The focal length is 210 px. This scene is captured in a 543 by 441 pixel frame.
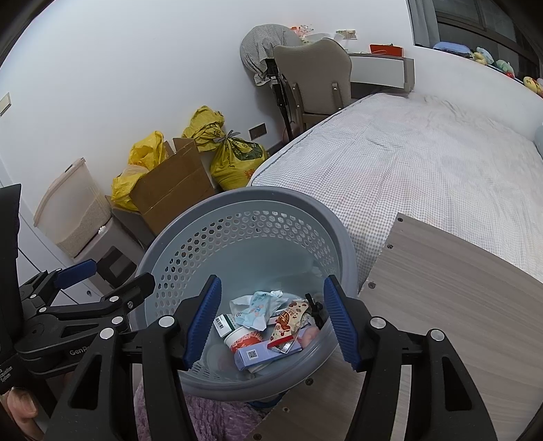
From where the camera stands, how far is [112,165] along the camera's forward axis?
86.8 centimetres

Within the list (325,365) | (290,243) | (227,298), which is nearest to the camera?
(325,365)

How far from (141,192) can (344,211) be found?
78.4 cm

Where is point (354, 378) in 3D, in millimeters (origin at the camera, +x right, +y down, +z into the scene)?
(70, 132, 132)

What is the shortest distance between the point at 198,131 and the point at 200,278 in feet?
3.301

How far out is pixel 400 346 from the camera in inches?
2.23

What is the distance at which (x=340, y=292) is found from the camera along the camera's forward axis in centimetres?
9.8

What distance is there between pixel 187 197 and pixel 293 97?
2.937 feet

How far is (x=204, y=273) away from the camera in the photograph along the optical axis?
33.8 centimetres

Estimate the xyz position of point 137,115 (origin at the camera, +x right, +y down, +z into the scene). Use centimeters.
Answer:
(-71.1, -57.3, 87.2)

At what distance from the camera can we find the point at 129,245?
0.783m

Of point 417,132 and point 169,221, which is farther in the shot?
point 169,221

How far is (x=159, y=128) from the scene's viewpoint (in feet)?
3.282

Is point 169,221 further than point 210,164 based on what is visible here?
No

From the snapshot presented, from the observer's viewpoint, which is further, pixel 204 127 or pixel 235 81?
pixel 235 81

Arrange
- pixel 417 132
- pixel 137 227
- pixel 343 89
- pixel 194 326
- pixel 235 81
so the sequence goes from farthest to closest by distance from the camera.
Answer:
pixel 235 81 > pixel 137 227 > pixel 343 89 > pixel 417 132 > pixel 194 326

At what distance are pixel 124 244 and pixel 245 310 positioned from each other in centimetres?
70.9

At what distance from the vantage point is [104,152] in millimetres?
807

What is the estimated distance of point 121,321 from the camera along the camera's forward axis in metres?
0.081

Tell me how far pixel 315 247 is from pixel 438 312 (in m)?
0.180

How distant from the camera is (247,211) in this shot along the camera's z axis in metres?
0.316

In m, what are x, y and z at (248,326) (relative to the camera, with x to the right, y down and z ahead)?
(-0.039, 0.180, 0.332)

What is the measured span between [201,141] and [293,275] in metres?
1.025
